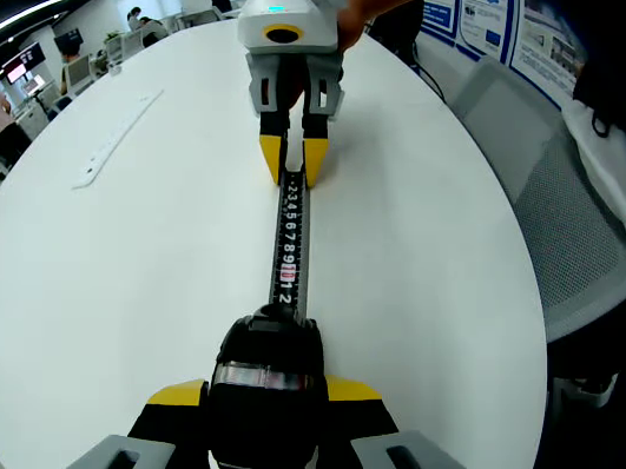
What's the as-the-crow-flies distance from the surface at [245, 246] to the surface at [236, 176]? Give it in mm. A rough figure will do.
Approx. 87 millimetres
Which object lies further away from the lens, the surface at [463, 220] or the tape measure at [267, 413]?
The surface at [463, 220]
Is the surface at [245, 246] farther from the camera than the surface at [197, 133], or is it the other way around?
The surface at [197, 133]
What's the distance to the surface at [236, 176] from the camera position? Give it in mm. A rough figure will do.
Approx. 245 millimetres
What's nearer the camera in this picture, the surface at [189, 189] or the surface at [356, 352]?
The surface at [356, 352]
